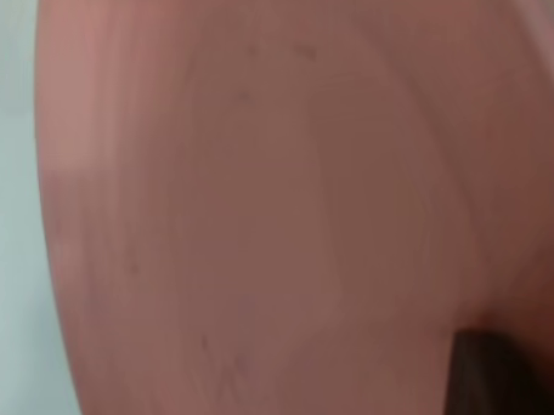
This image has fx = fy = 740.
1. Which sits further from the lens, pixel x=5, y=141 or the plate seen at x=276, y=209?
Pixel x=5, y=141.
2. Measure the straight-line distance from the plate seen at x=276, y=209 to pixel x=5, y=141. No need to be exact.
7 in.
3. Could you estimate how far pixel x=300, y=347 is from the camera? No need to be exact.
8 in.
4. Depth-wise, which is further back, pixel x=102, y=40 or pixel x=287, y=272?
Pixel x=102, y=40.
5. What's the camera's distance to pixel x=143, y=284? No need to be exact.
10 in.
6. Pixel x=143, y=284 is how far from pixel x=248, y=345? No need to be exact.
2 in.
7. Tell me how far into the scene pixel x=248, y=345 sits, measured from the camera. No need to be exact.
8 in.
